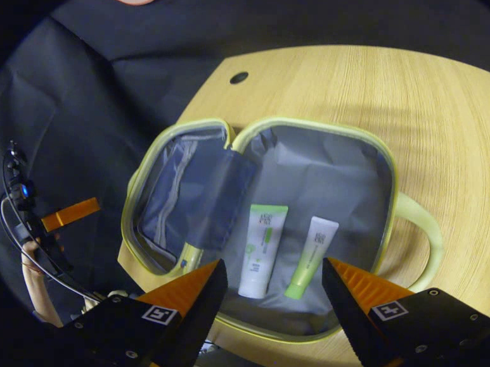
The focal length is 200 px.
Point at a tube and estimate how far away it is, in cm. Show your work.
Location: (268, 216)
Edge pixels: (245, 248), (276, 253)
Apparent size = √((276 - 245)² + (253 - 248)²) = 31 px
True size ≈ 4.1 cm
Distance = focal length × true size / apparent size = 200 × 4.1 / 31 = 26.5 cm
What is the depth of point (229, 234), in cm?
28.4
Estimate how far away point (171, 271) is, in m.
0.238
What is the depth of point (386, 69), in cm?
31.4
